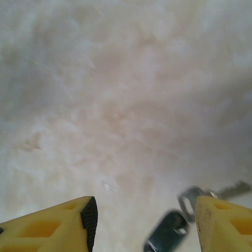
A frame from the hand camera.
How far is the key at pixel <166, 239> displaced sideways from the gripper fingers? Right: 16 mm
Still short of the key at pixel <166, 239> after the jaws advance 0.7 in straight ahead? Yes
